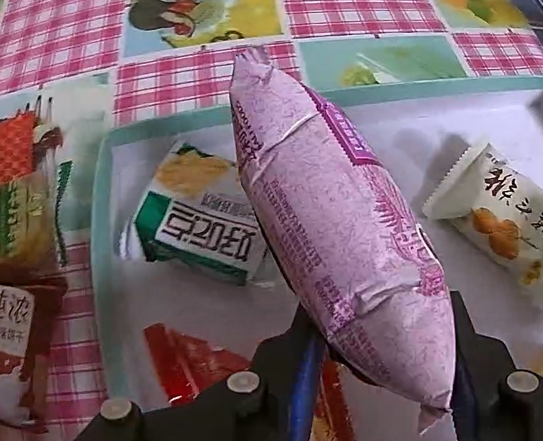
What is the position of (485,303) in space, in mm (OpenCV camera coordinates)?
(107, 45, 194)

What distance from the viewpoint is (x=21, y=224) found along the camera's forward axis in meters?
0.20

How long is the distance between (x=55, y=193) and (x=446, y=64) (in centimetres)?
27.2

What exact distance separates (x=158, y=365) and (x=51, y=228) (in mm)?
111

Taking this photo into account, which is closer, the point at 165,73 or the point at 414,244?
the point at 414,244

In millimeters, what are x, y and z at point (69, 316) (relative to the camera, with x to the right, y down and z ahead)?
(-108, 50, 200)

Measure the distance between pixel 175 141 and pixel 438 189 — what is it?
0.469 ft

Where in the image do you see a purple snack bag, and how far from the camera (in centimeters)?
(337, 231), 8.7 centimeters

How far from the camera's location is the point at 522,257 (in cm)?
18.3

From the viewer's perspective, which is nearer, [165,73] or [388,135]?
[388,135]

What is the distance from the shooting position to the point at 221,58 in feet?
0.88

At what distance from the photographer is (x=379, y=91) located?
222mm

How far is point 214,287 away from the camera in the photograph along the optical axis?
20.2 cm

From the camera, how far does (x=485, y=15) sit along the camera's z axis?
0.29m

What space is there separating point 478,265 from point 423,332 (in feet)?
0.48

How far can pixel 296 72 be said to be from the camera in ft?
0.86

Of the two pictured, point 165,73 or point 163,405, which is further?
point 165,73

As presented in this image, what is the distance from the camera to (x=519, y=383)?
68 mm

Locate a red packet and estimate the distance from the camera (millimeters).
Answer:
(199, 363), 140 millimeters
